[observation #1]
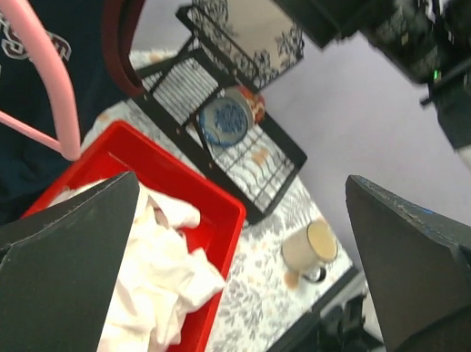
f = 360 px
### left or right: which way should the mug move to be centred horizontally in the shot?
left

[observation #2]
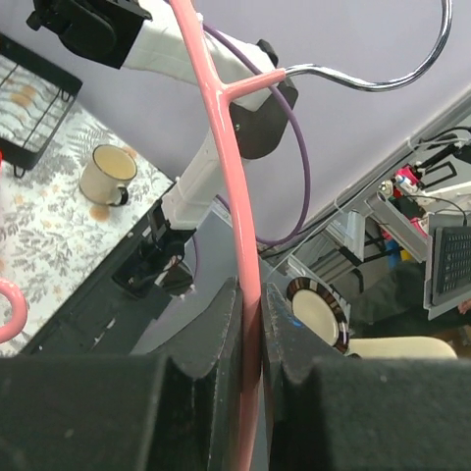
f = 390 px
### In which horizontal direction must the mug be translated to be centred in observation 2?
right

